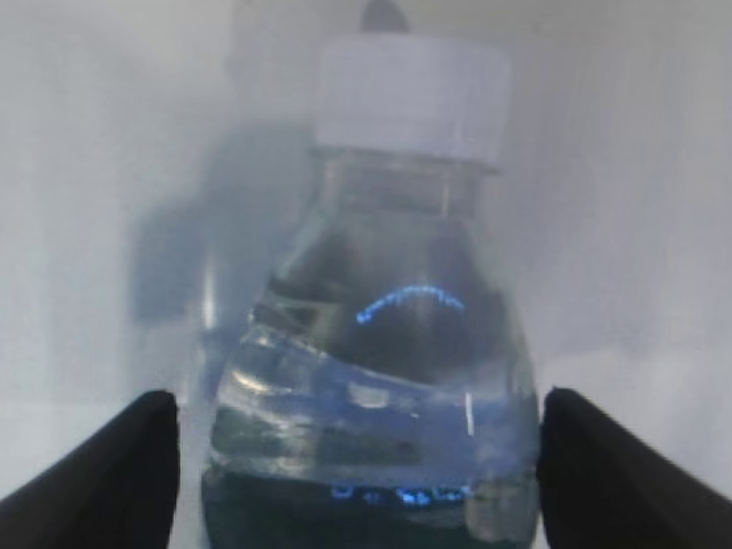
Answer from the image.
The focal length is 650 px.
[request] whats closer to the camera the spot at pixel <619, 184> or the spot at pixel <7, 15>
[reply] spot at pixel <7, 15>
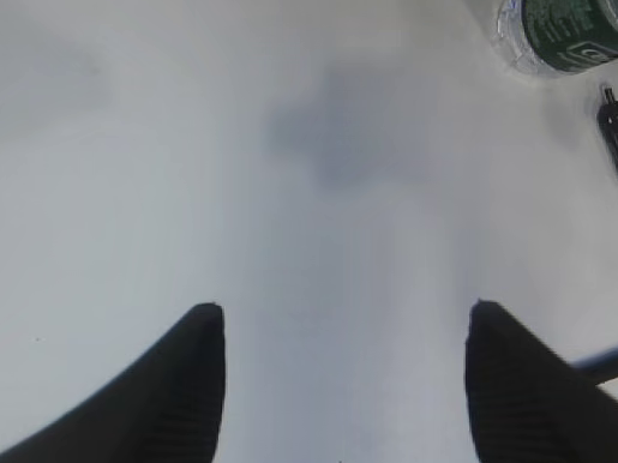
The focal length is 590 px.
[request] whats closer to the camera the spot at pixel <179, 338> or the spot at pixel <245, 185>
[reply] spot at pixel <179, 338>
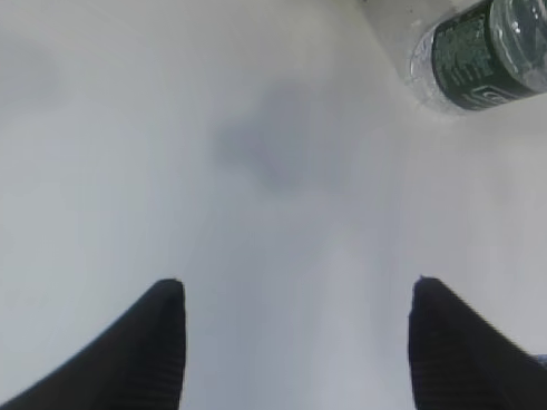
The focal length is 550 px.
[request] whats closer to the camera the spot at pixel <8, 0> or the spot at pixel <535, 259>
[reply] spot at pixel <8, 0>
